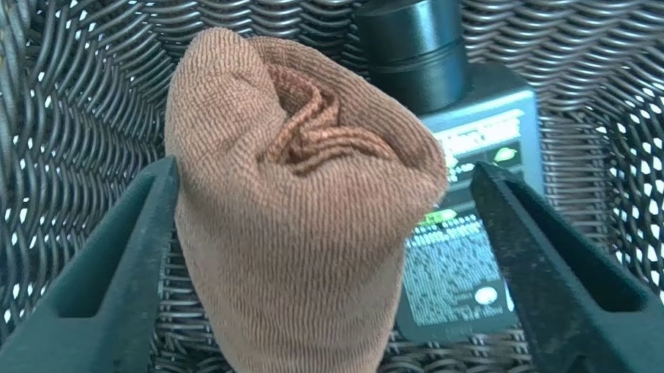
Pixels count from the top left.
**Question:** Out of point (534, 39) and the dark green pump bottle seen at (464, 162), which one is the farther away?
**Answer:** point (534, 39)

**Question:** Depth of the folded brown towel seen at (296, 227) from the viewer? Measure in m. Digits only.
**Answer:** 0.134

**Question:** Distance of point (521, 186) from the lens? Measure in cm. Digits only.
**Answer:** 13.0

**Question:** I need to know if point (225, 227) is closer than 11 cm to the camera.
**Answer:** No

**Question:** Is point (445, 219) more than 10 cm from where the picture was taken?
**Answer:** Yes

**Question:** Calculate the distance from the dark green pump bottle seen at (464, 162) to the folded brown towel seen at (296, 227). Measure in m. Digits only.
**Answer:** 0.062

